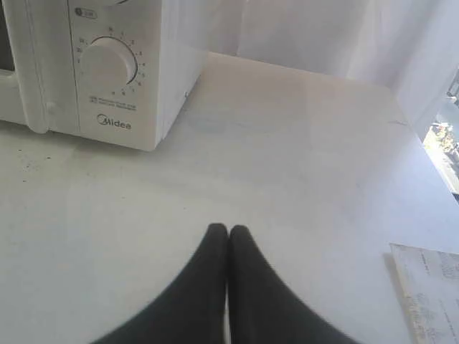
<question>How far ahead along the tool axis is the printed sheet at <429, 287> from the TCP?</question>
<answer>About 15.2 centimetres</answer>
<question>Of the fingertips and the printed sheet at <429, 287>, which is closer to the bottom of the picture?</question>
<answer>The printed sheet at <429, 287></answer>
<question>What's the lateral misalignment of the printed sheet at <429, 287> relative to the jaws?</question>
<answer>Right 18.0 centimetres</answer>
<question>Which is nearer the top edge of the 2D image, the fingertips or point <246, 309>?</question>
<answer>The fingertips</answer>
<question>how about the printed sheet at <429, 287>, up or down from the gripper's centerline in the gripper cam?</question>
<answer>Down</answer>
